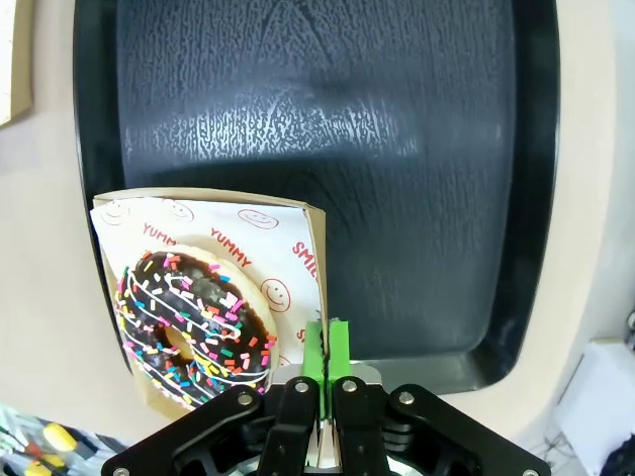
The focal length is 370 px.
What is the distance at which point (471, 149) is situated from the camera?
208 mm

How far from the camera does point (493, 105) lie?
0.651 ft

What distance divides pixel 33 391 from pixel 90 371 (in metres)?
0.118

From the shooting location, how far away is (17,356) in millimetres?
278

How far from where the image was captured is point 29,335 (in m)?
0.267

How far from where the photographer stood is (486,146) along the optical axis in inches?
8.14

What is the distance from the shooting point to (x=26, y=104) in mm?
195

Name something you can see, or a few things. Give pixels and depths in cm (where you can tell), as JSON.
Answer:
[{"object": "black tray", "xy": [330, 95], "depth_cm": 19.8}, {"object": "paper-lined box", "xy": [287, 231]}]

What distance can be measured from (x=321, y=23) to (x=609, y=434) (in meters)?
1.769

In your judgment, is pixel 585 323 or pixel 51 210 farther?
pixel 585 323

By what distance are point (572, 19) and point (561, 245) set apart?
0.552ft

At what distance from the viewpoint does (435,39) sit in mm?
186

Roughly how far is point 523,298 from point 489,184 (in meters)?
0.082

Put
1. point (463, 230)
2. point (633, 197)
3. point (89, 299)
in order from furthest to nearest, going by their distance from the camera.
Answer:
1. point (633, 197)
2. point (89, 299)
3. point (463, 230)

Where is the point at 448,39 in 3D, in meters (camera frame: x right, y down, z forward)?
(0.077, -0.118, 0.186)

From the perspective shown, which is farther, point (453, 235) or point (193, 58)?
point (453, 235)

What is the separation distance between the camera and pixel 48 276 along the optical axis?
0.804ft

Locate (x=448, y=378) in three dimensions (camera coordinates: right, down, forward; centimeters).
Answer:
(9.8, 10.5, 24.9)
